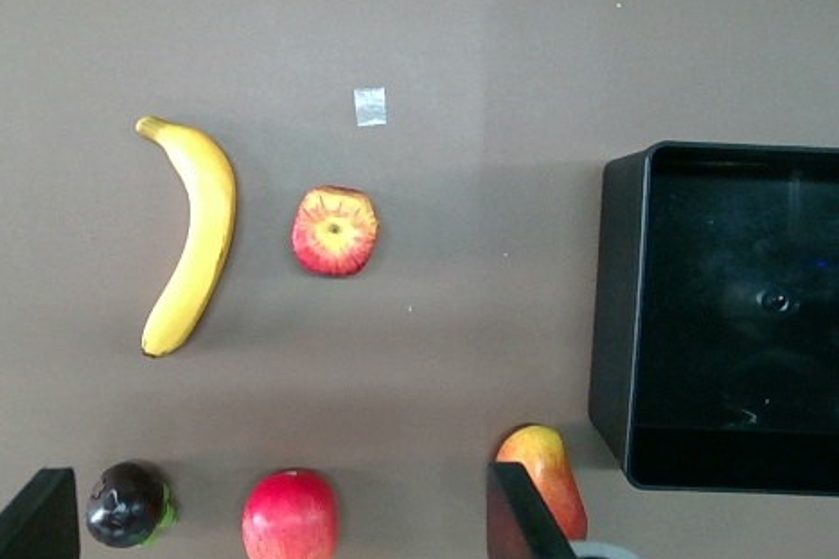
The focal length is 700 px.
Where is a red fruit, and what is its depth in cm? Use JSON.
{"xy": [291, 507], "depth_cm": 52.2}
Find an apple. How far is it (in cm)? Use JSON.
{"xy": [335, 220], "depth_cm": 51.1}
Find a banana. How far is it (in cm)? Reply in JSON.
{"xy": [203, 166], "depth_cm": 53.9}
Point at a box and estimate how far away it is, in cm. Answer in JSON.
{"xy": [746, 322], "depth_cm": 57.1}
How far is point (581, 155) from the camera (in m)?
0.565
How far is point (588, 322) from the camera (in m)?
0.572
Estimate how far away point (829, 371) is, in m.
0.572
